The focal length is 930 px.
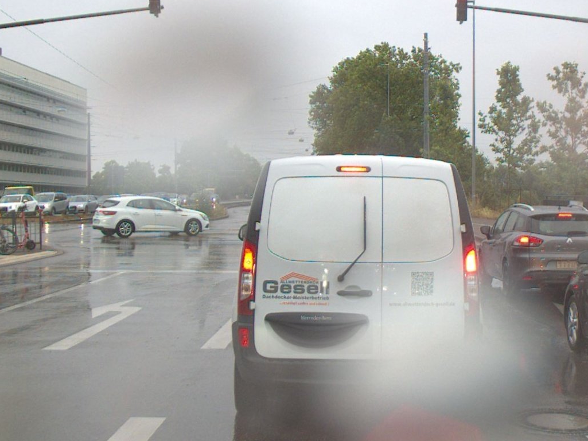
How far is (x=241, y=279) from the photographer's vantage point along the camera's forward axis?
6.21 metres

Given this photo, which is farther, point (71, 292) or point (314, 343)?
point (71, 292)

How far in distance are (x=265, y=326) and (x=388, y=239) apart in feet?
3.23

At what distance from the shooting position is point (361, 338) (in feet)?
20.0

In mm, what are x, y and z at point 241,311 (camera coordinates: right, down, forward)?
(-341, 572, 6220)

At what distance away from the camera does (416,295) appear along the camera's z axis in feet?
20.1

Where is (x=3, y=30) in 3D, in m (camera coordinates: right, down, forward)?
(-7.21, -4.52, 23.84)

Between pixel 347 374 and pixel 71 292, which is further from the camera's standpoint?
pixel 71 292

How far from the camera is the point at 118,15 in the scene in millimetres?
23642

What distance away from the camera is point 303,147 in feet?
20.4

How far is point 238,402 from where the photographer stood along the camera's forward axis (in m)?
6.08

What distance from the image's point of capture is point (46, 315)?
12.3m

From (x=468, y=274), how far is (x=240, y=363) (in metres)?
1.61

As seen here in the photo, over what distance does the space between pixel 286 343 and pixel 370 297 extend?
0.62 metres

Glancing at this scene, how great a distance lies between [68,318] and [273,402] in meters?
6.53

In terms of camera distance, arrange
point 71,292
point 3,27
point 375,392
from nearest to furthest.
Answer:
point 375,392, point 71,292, point 3,27

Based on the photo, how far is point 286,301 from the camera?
6194 millimetres

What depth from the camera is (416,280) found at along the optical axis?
613 centimetres

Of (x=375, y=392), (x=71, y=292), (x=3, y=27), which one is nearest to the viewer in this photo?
(x=375, y=392)

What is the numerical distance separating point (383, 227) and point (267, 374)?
119 centimetres

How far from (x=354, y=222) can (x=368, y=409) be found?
1162mm

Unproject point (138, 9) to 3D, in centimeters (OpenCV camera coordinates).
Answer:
(-385, -502, 2348)

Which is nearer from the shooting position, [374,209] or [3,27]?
[374,209]
